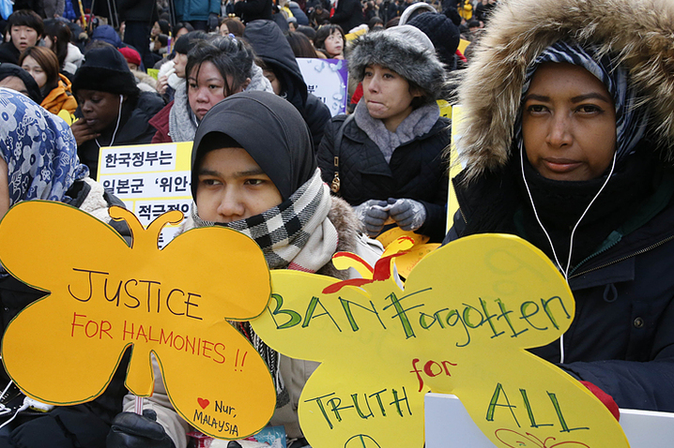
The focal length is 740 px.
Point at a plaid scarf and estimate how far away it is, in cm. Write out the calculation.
Position in the image: (287, 248)
Edge pixels: (278, 406), (315, 170)
Apparent span = sqrt((315 - 278)**2 + (406 - 170)**2) = 239 px
Real span ~ 40.1 cm
Depth = focal length * real span / apparent span = 740 * 40.1 / 239 = 124.2 cm
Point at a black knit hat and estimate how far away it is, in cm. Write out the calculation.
Position in the image: (105, 73)
Edge pixels: (79, 67), (136, 82)
Apparent span = sqrt((136 - 79)**2 + (82 - 67)**2) = 59 px
Real span ~ 19.4 cm
Depth = focal length * real span / apparent span = 740 * 19.4 / 59 = 243.3 cm
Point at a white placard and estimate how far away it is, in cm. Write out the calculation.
Position in the image: (149, 180)
Edge pixels: (100, 150), (191, 204)
Apparent span = sqrt((191 - 100)**2 + (204 - 150)**2) = 106 px
Real span ~ 29.6 cm
Depth = focal length * real span / apparent span = 740 * 29.6 / 106 = 206.6 cm
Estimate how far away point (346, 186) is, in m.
2.075
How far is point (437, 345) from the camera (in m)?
0.967
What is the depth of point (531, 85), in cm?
123.2
